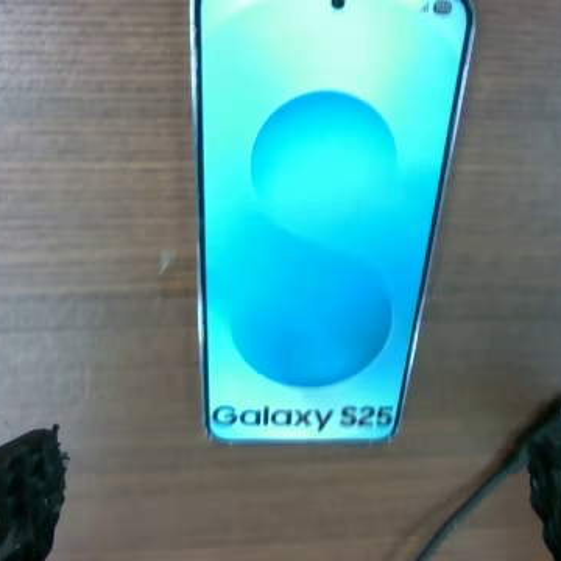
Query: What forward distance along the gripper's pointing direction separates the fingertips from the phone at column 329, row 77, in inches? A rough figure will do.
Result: 3 inches.
